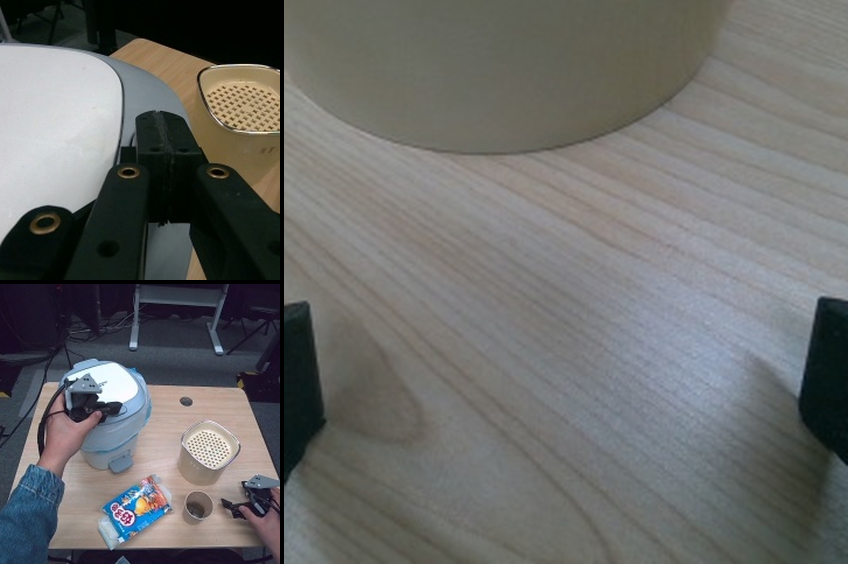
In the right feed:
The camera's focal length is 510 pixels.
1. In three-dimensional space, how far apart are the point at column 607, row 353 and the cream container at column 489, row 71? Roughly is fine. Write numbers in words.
Six centimetres.
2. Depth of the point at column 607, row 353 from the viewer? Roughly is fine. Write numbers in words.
Ten centimetres.
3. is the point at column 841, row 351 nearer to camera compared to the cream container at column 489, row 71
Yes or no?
Yes.
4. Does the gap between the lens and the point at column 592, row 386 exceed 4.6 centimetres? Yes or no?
Yes.
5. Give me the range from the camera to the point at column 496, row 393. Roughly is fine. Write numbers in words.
Ten centimetres.
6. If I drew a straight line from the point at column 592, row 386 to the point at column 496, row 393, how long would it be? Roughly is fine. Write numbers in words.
Two centimetres.
